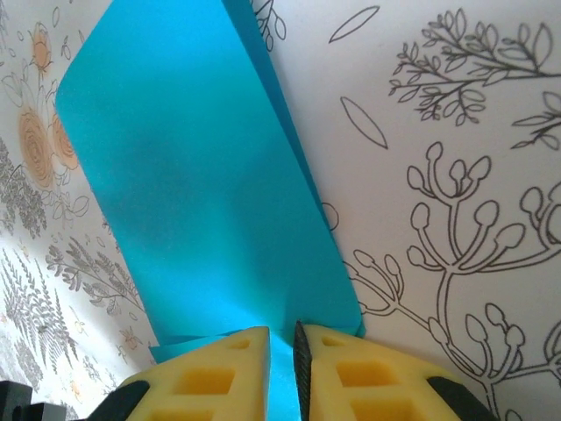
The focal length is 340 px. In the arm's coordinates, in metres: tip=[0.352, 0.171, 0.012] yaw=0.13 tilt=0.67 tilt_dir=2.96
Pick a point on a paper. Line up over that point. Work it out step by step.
Paper: pixel (202, 175)
Spot straight below the gripper: (291, 337)
Gap right in the picture: about -0.029 m
Gap up in the picture: about 0.043 m
Picture right, in the arm's axes = (cos(yaw), sin(yaw)) = (cos(0.13), sin(0.13)) = (0.992, 0.130)
Picture up, in the arm's axes = (-sin(yaw), cos(yaw)) = (-0.130, 0.992)
Move = gap right * picture right + gap up * picture up = -0.029 * (0.992, 0.130) + 0.043 * (-0.130, 0.992) = (-0.034, 0.039) m
Target = tip + move = (0.352, 0.171) + (-0.034, 0.039) = (0.318, 0.210) m
Distance to move = sqrt((-0.034)^2 + 0.039^2) = 0.052 m
Lined up before moving (within 0.02 m)? 0.052 >= 0.02, so no
